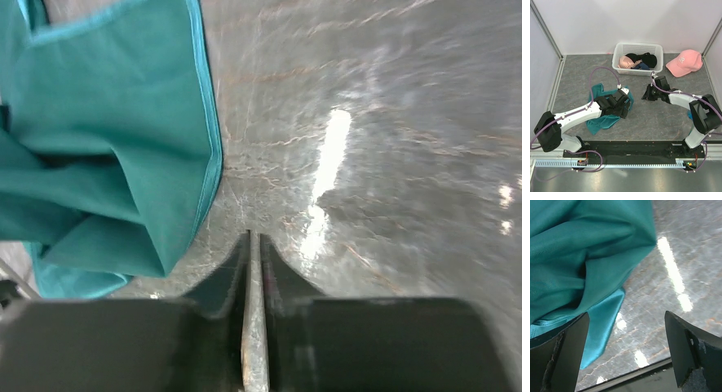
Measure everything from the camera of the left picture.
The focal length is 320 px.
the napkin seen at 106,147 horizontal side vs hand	left
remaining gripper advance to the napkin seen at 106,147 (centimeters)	9.4
